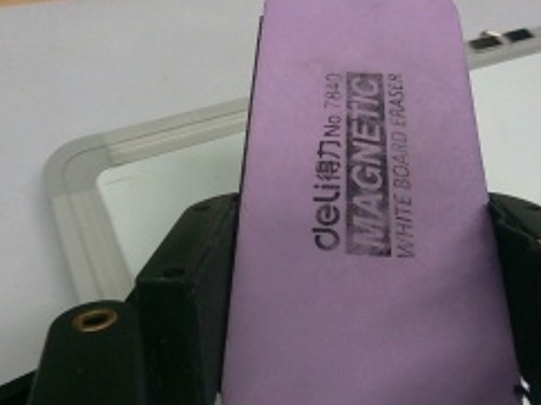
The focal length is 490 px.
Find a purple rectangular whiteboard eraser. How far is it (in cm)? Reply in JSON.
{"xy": [369, 365], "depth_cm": 7.9}
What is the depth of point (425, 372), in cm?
7.9
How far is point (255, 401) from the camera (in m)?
0.079
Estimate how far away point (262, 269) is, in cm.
8.3
